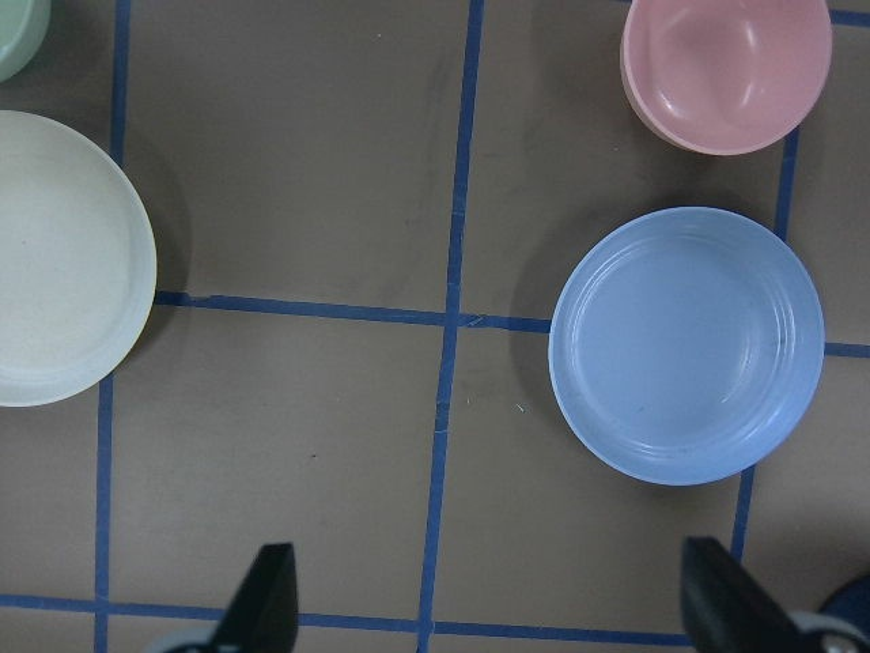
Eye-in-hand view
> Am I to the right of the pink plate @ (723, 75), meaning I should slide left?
No
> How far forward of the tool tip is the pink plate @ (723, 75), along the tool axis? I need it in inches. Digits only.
12.2
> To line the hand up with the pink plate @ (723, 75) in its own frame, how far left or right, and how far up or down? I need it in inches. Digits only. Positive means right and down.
[7.6, -8.3]
